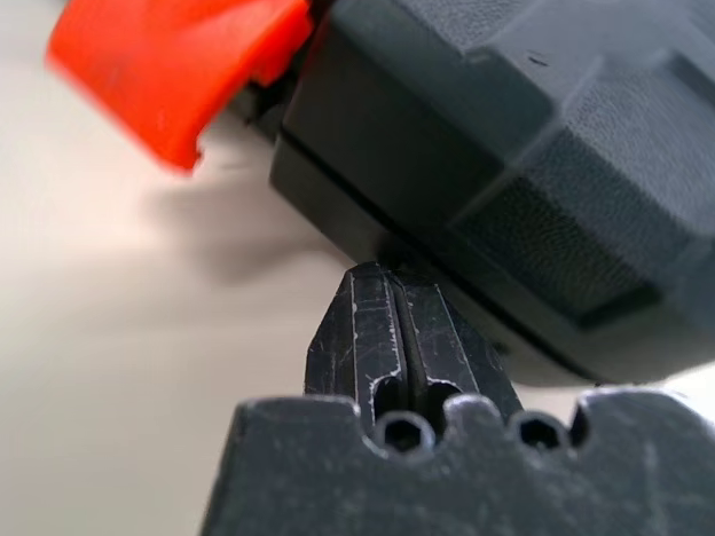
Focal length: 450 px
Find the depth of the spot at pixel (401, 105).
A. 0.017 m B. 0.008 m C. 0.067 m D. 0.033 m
C
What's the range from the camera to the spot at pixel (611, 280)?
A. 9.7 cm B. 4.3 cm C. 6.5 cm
C
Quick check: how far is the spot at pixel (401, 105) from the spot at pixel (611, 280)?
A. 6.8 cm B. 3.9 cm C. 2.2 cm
B
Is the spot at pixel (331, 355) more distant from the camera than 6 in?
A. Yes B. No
B
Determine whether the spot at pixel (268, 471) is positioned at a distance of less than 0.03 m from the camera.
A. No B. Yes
A
